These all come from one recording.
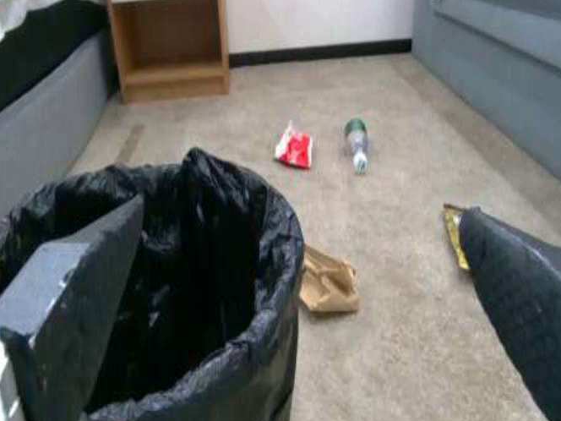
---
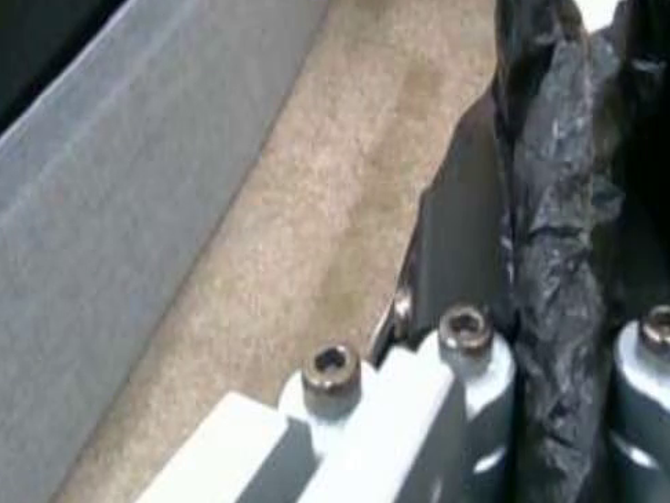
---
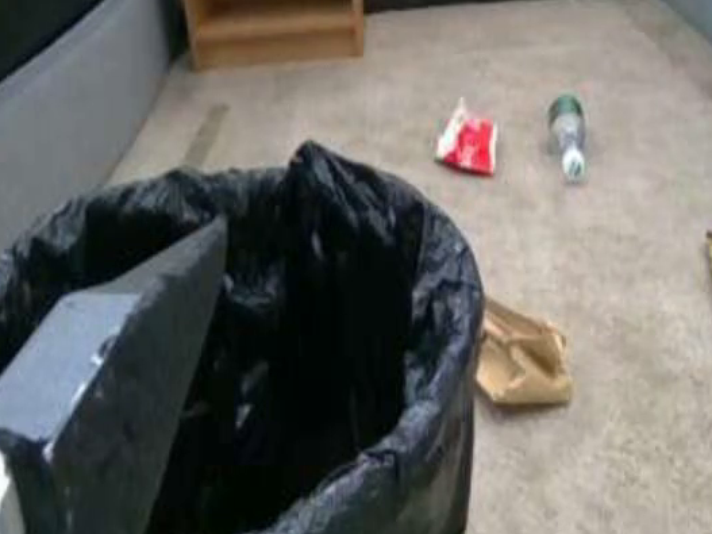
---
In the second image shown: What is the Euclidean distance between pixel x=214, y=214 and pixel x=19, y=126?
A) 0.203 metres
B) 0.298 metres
A) 0.203 metres
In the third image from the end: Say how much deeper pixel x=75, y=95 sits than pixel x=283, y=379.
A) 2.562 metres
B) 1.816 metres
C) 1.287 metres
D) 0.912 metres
D) 0.912 metres
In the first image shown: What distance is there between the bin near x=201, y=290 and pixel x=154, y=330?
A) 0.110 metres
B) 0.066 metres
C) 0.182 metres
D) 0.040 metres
B) 0.066 metres
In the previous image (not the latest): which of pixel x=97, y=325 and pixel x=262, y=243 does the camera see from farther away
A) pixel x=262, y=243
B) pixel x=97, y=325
A) pixel x=262, y=243
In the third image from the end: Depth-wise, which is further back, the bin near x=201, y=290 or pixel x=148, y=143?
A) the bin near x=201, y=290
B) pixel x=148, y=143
B) pixel x=148, y=143
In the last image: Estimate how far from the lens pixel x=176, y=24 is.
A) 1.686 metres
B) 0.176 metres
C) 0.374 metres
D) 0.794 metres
A) 1.686 metres
